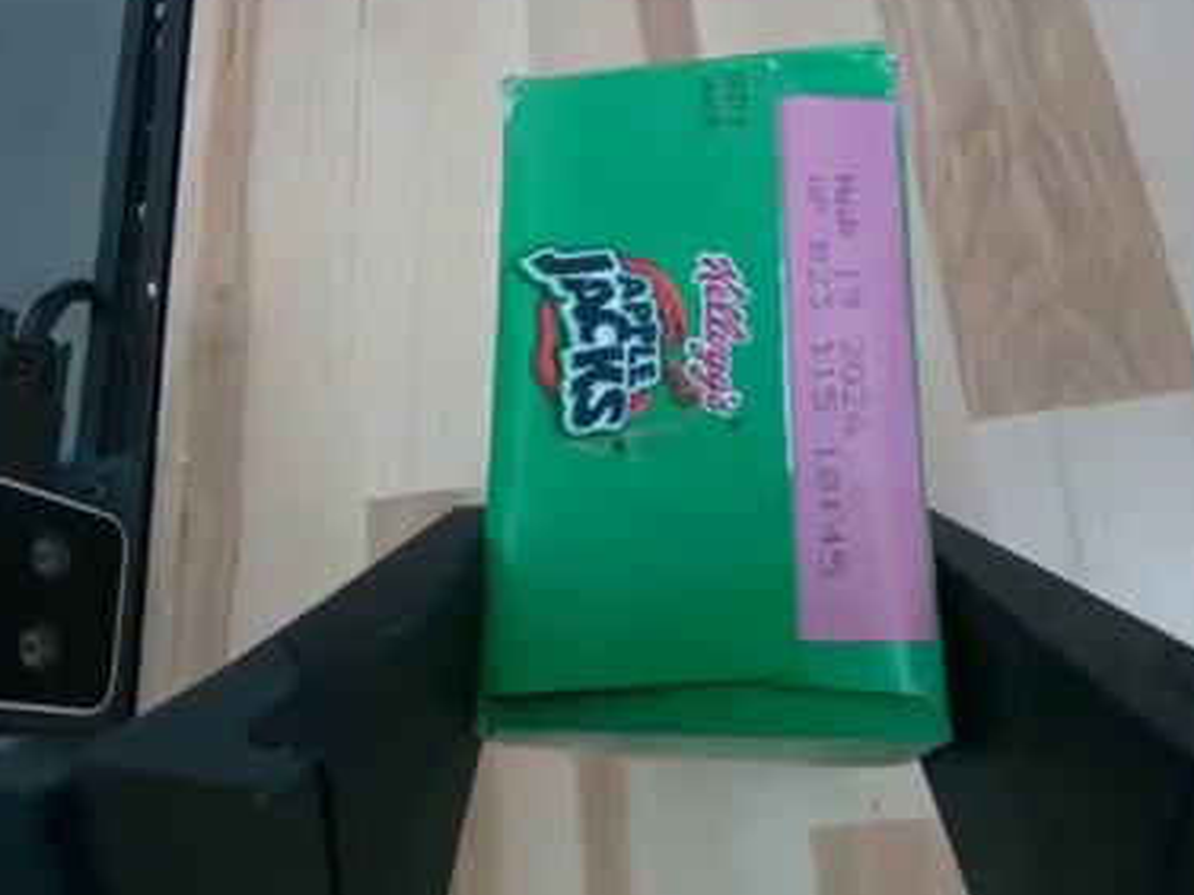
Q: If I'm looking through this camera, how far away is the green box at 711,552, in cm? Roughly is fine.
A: 9 cm.
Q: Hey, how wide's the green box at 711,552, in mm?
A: 40 mm.
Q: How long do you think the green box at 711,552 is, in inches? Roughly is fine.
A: 3 in.
